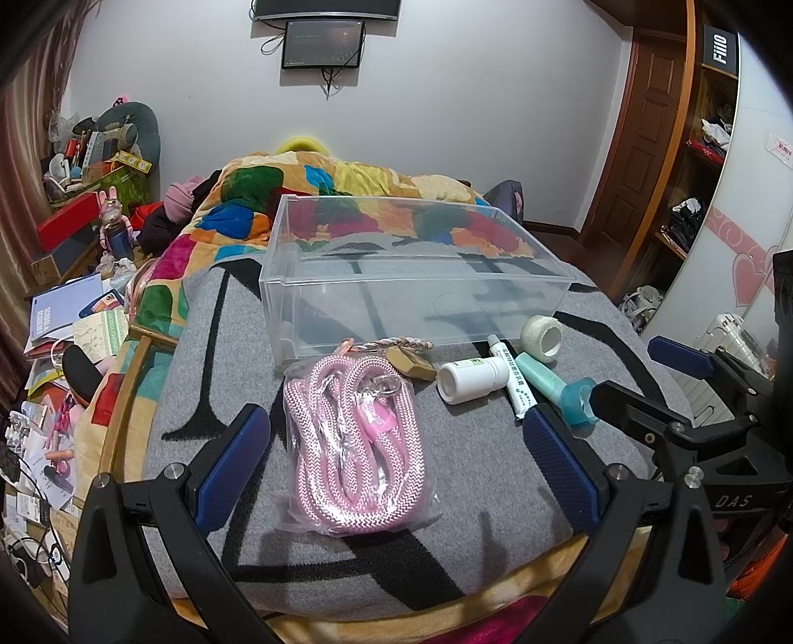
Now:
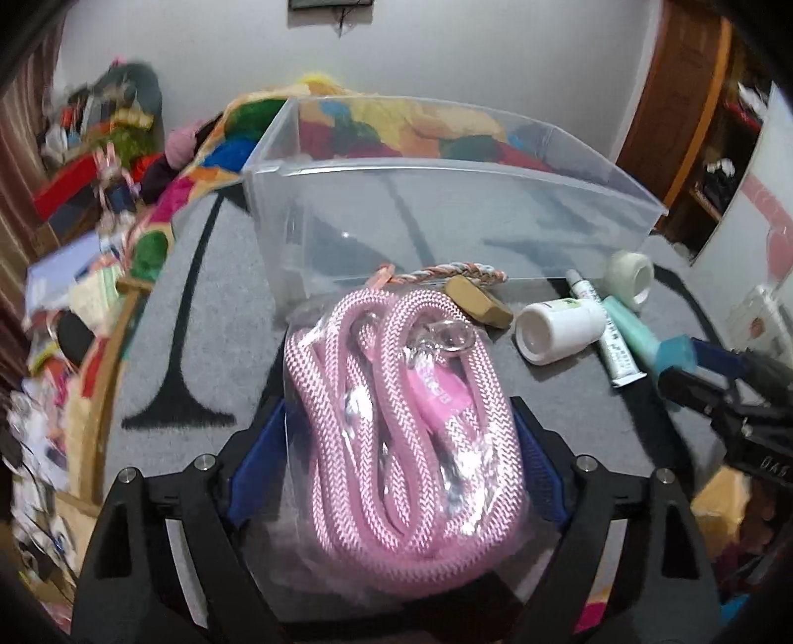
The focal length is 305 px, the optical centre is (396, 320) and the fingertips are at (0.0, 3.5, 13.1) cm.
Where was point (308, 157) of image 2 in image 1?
[297, 249]
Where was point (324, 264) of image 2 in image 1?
[308, 336]
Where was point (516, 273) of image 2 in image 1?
[446, 340]
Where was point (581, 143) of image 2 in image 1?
[518, 226]
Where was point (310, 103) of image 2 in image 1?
[299, 200]
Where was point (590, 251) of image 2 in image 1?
[519, 316]
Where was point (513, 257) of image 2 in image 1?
[447, 327]
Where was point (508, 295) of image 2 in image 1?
[437, 356]
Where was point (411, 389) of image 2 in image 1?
[360, 416]
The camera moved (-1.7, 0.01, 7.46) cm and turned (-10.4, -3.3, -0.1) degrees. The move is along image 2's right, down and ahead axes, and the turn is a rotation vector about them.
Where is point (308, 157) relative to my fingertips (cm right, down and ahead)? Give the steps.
Match in image 1: (297, 249)
Lens distortion: too large to triangulate
Estimated depth ≈ 22.4 cm
Right of the camera ≈ -7.5 cm
Down from the camera ≈ -13.8 cm
From the fingertips = (right, down, depth) - fingertips = (-7.5, -13.8, 22.4) - (0.0, 3.5, 13.1) = (-7.5, -17.3, 9.3) cm
Would closing now pinch that exact spot? no
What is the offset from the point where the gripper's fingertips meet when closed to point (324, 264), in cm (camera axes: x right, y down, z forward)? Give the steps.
Match in image 1: (308, 336)
Lens distortion: too large to triangulate
Estimated depth ≈ 13.7 cm
Right of the camera = (x - centre x) × depth / focal length = (324 - 396) × 13.7 / 305 = -3.2 cm
Down from the camera = (y - centre y) × depth / focal length = (264 - 320) × 13.7 / 305 = -2.5 cm
From the fingertips = (right, down, depth) - fingertips = (-3.2, -2.5, 13.7) - (0.0, 3.5, 13.1) = (-3.2, -6.0, 0.6) cm
Would closing now pinch that exact spot? no
